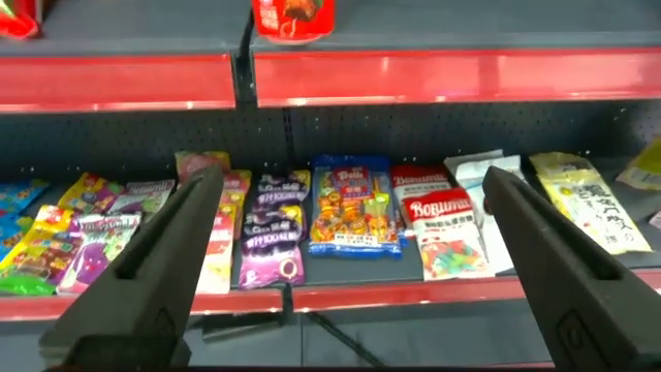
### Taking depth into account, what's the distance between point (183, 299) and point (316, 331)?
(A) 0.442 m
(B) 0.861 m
B

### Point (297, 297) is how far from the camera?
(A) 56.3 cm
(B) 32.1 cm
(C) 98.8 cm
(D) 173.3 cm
A

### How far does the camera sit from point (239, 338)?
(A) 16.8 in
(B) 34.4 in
B

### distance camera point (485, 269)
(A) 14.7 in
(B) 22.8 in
B

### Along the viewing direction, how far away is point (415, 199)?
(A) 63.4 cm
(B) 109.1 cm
A

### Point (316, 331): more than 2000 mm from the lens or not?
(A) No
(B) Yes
A

